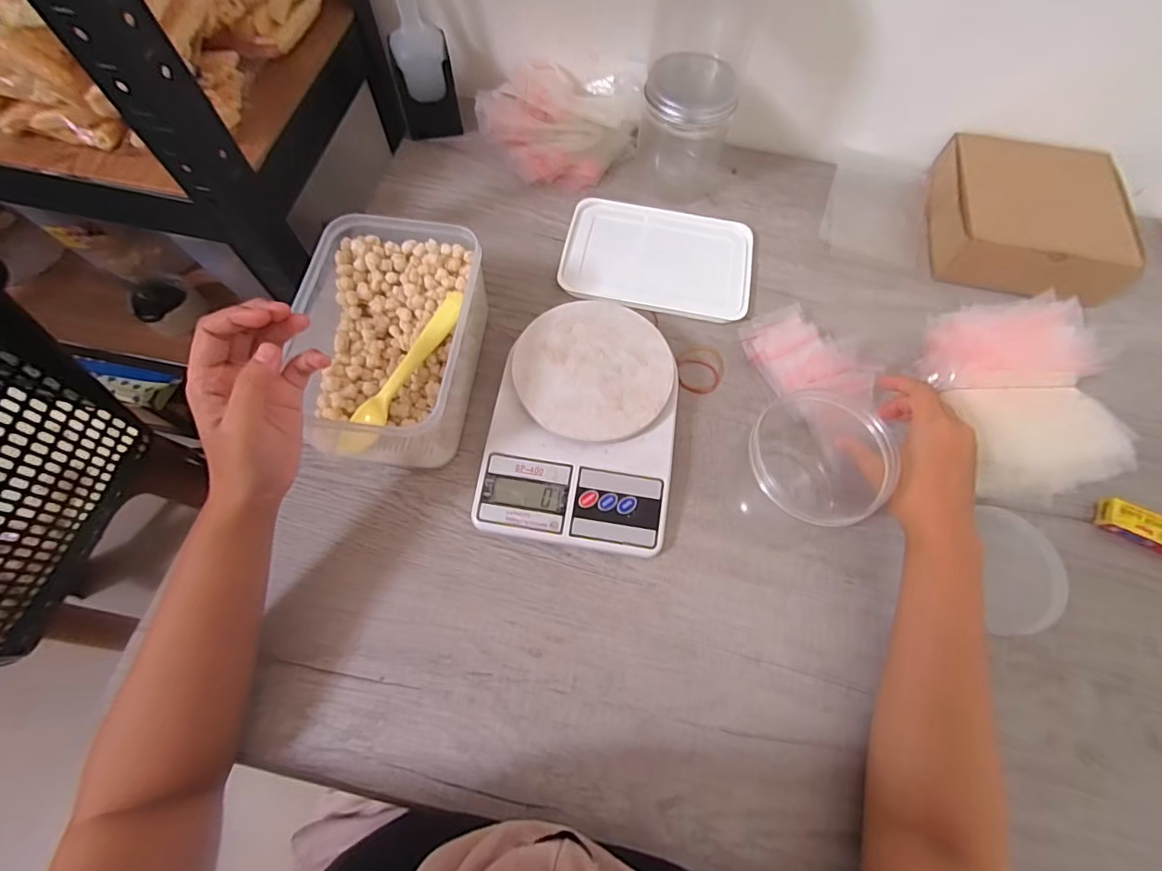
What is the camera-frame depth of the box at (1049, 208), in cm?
50.6
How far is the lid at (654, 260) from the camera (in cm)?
52.0
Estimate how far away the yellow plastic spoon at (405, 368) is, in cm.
41.7
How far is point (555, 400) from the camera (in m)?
0.408
